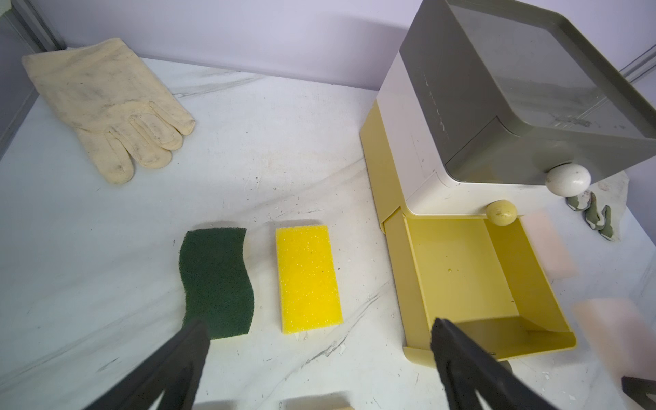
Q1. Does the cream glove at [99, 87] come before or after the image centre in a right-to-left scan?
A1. after

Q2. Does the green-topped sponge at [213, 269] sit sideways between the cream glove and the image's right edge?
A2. yes

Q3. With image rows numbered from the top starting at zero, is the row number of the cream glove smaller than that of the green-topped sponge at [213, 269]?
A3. yes

